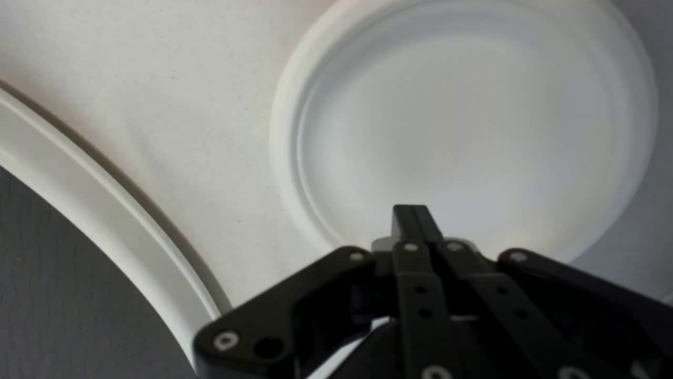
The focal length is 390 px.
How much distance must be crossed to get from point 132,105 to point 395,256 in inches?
5.70

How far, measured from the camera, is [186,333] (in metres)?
0.21

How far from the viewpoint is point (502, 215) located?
18.4 centimetres

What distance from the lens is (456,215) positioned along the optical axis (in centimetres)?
18.7

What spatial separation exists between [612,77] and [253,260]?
0.623 feet

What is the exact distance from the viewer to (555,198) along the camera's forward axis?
0.18 meters

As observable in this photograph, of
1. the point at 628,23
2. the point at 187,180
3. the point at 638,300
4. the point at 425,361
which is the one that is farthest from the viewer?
the point at 187,180

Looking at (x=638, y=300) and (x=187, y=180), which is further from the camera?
(x=187, y=180)

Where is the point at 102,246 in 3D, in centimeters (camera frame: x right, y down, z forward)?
(-11.2, 2.6, 18.4)

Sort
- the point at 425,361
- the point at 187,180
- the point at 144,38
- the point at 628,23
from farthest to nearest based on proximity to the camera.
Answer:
1. the point at 187,180
2. the point at 144,38
3. the point at 628,23
4. the point at 425,361

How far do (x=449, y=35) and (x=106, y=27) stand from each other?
0.472 feet

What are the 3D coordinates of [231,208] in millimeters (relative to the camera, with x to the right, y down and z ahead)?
(-58, 9, 206)

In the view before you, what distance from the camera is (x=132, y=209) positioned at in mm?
194

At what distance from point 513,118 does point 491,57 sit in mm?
28

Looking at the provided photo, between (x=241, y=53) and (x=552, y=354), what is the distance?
15.1 cm

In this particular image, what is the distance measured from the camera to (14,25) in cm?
17.1

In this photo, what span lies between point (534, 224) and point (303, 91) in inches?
4.88

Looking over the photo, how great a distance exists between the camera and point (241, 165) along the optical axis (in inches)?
7.53

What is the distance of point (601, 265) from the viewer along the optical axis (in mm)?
191

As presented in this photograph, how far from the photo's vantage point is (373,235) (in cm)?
19.6

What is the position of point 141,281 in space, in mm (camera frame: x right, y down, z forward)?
(-99, 46, 193)

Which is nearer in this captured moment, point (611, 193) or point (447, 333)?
point (447, 333)

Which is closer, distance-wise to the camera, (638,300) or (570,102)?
(638,300)
